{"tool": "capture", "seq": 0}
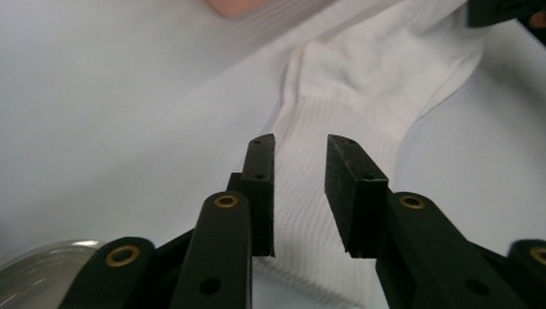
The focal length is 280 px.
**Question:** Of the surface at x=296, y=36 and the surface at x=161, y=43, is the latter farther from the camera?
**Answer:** No.

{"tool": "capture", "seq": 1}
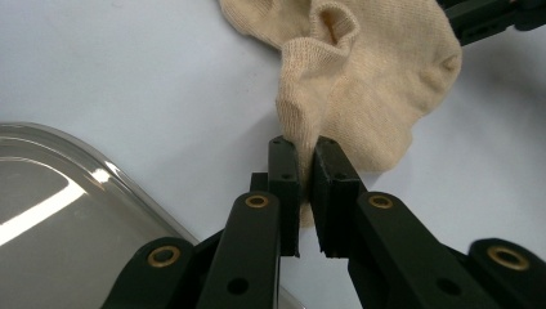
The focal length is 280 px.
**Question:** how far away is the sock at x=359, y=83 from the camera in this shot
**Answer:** Roughly 4.4 in.

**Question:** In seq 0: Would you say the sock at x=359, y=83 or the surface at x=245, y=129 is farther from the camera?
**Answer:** The sock at x=359, y=83.

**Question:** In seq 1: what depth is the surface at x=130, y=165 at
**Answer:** Roughly 4.1 in.

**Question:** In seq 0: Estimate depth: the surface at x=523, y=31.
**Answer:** Roughly 12.8 in.

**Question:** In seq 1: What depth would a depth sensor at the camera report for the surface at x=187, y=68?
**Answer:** Roughly 4.8 in.

